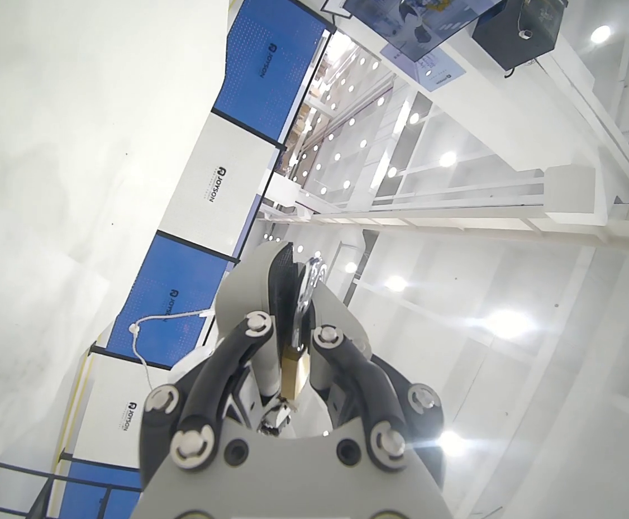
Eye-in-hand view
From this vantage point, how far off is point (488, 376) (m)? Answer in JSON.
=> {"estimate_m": 5.88}
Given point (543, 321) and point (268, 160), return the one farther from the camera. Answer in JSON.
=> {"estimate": "point (543, 321)"}
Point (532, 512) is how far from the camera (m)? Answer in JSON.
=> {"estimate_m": 4.55}
